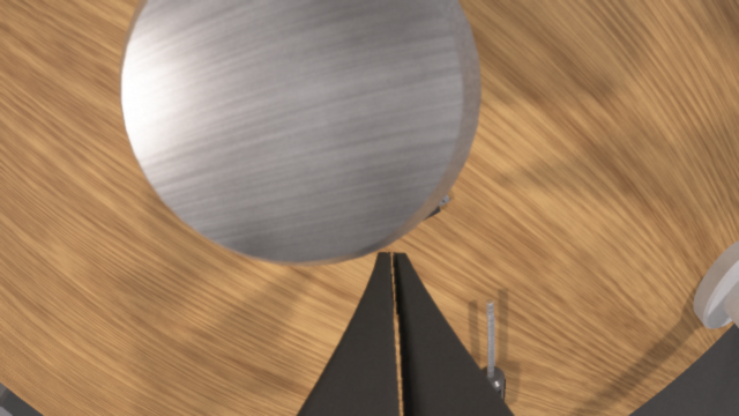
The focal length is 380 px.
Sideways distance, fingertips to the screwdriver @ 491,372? right: 8.0 centimetres
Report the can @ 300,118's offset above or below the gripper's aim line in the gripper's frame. up: 6.8 centimetres
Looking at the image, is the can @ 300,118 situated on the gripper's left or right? left
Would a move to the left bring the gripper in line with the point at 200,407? yes
